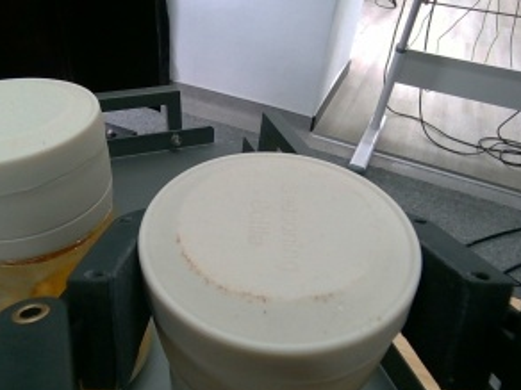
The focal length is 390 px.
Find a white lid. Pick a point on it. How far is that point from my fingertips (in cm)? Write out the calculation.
Where the fingertips would meet: pixel (264, 236), depth ≈ 11.2 cm
White lid: pixel (279, 248), depth ≈ 7.5 cm
Forward = object depth − fingertip depth = 7.5 − 11.2 = -3.7 cm
Right of the fingertips ≈ 0.0 cm
Down from the fingertips ≈ 0.0 cm
Distance = √(forward² + right² + down²) = √((-3.7)² + 0.0² + 0.0²) = 3.7 cm
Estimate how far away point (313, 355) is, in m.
0.060
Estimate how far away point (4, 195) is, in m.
0.098
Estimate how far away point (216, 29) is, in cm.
186.8
